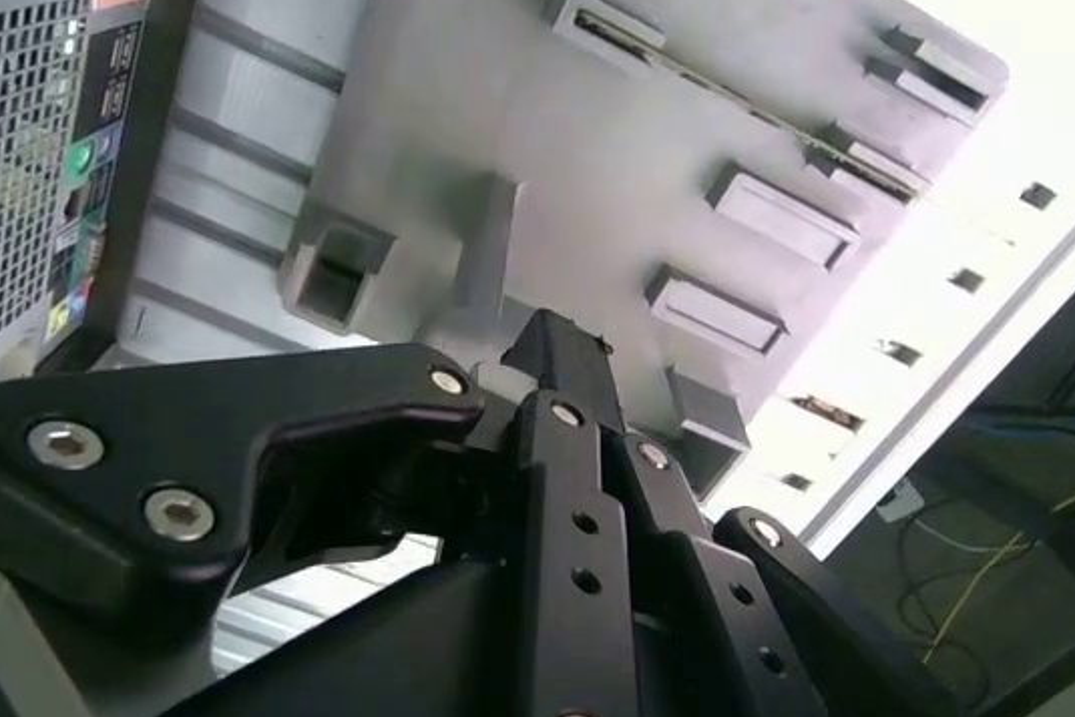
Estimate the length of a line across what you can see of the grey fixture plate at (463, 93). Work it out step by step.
True span ≈ 21.8 cm
Opposite edges: (353, 59), (890, 234)
Span in pixels = √((890 − 353)² + (234 − 59)²) = 565 px
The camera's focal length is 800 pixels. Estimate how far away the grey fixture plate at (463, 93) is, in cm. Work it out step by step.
Distance = focal length × true span ÷ span in pixels = 800 × 21.8 ÷ 565 = 30.9 cm
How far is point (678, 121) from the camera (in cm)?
29.5
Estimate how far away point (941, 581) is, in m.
1.51
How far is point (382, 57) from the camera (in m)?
0.29
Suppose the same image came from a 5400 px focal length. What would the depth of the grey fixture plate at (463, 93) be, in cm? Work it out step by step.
Distance = focal length × true span ÷ span in pixels = 5400 × 21.8 ÷ 565 = 208.4 cm
